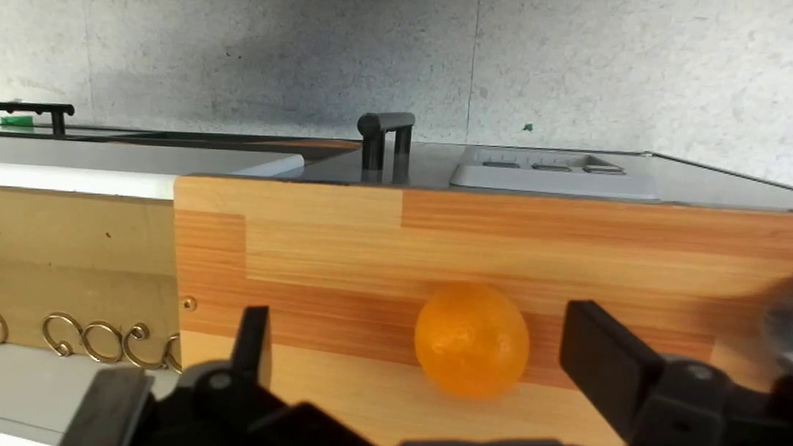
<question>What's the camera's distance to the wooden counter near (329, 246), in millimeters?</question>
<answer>about 234 mm</answer>
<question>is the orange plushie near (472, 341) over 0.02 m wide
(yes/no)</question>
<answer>yes</answer>
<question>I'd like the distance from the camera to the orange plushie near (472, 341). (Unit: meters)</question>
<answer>about 0.208 m</answer>
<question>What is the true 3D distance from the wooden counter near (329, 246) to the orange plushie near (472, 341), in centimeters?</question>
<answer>about 7.1 cm</answer>
